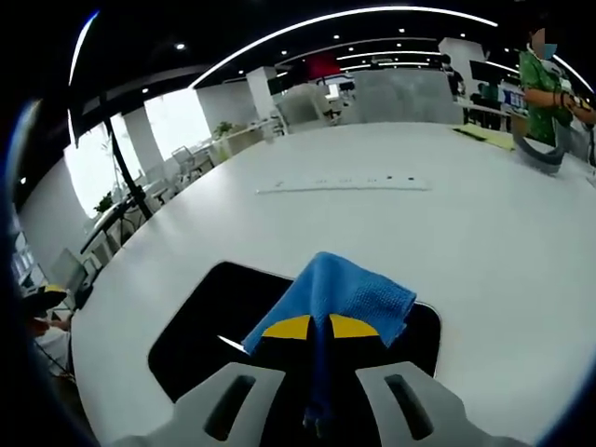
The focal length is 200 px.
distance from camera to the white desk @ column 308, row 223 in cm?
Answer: Approx. 23.9 centimetres
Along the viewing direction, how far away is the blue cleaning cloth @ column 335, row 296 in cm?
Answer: Approx. 11.7 centimetres
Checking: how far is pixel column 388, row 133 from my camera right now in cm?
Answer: Approx. 51.8 centimetres
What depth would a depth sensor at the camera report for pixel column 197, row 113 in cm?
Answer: Approx. 387.9 centimetres
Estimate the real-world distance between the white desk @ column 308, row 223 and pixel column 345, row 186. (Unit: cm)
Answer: Approx. 9.7 centimetres
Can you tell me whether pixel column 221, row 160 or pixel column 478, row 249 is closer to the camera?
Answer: Pixel column 478, row 249
